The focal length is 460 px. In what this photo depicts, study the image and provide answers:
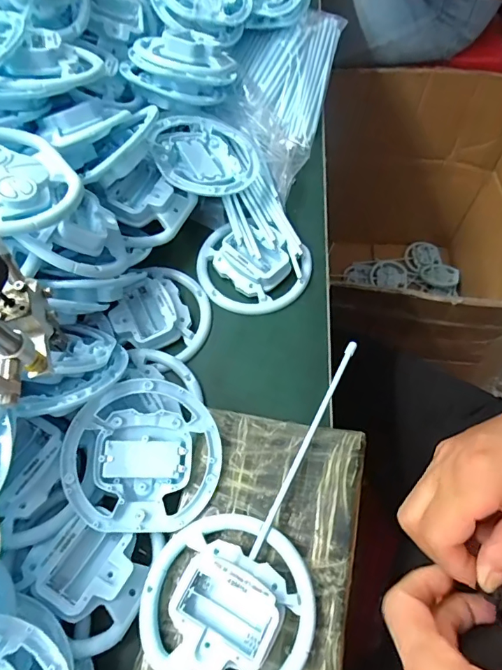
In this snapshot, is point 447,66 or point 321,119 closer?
point 321,119

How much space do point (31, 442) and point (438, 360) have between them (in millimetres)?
771

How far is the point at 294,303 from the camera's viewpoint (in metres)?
0.407

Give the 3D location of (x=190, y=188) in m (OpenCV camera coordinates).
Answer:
(-0.052, -0.126, 0.395)

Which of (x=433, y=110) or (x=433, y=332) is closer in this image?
(x=433, y=332)

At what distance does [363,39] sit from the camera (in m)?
0.861

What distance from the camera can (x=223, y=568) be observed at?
0.898 feet

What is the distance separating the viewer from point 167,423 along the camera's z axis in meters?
0.330

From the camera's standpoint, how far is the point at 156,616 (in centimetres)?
27.9

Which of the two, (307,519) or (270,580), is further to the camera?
(307,519)

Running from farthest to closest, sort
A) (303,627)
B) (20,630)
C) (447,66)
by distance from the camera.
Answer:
(447,66)
(303,627)
(20,630)

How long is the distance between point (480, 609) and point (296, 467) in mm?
132

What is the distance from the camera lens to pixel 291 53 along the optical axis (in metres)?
0.518

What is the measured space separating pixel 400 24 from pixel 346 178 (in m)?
0.406

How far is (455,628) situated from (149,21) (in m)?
0.605

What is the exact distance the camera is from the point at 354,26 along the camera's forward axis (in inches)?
33.59

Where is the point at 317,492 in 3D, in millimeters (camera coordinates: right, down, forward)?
(46, 109, 318)

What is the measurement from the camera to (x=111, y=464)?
1.038 feet

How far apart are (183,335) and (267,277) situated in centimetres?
8.9

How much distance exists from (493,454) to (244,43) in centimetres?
52.7

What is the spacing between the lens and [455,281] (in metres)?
1.242

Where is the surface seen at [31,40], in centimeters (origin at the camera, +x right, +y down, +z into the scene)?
(-18.5, -24.7, 38.4)

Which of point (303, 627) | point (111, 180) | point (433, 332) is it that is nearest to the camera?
point (303, 627)
